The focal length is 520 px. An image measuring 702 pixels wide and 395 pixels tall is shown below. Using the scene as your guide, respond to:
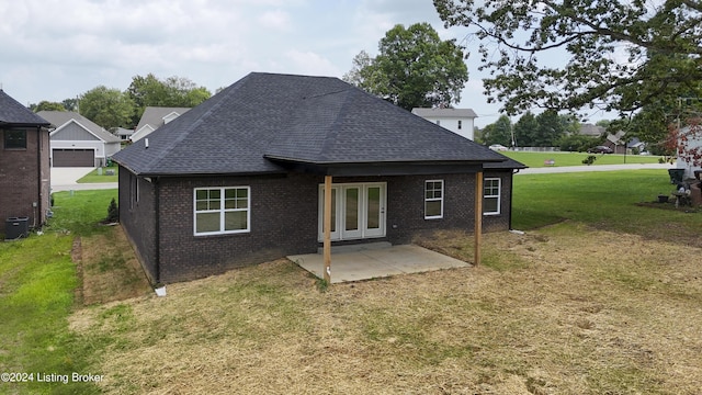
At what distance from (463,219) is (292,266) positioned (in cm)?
688

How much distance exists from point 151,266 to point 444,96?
72.2 meters

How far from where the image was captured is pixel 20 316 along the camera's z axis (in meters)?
10.2

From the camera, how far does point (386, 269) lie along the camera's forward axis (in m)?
12.8

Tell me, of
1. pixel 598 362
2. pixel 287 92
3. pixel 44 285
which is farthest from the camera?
pixel 287 92

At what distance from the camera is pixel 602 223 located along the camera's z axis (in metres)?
20.0

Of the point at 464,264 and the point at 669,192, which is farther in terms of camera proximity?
the point at 669,192

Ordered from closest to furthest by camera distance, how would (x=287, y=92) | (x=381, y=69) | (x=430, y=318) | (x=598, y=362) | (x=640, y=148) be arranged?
(x=598, y=362)
(x=430, y=318)
(x=287, y=92)
(x=640, y=148)
(x=381, y=69)

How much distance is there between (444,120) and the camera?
71812mm

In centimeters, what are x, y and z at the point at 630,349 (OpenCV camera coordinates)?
(433, 236, 800)

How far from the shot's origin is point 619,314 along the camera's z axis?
31.9 ft

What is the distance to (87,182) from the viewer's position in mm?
36188

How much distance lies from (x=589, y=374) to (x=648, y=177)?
35.9m

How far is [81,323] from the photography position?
984cm

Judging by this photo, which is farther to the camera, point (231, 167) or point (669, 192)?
point (669, 192)

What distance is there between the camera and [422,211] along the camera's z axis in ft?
53.6

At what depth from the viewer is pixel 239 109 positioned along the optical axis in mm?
16031

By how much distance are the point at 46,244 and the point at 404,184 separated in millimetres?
11813

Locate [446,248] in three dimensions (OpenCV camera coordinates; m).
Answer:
(2.91, 1.55, 15.62)

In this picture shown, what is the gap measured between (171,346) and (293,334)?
6.52 ft

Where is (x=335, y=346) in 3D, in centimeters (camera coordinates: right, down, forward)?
(-25, 236, 820)

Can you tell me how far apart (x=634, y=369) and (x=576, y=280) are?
5.04 meters

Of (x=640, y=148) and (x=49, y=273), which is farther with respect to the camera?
(x=640, y=148)
